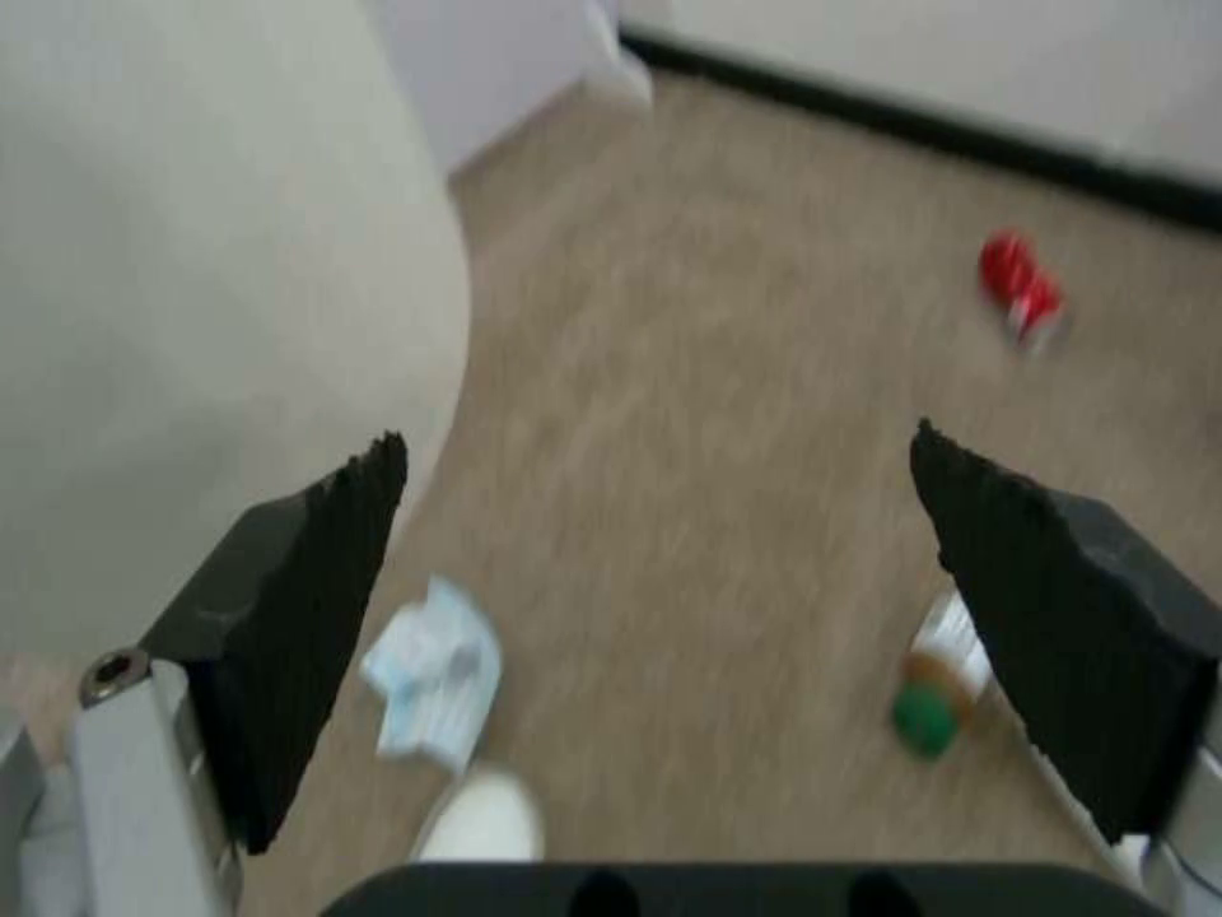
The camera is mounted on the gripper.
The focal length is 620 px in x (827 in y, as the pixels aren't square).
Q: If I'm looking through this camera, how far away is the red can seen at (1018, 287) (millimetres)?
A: Around 720 mm.
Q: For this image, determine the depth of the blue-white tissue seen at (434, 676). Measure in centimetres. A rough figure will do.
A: Around 51 cm.
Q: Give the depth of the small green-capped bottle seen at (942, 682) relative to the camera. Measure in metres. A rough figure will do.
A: Around 0.45 m.
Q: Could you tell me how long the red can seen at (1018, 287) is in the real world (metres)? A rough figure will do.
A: Around 0.12 m.
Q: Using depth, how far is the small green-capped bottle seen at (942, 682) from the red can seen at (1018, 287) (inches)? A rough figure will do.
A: Around 18 in.
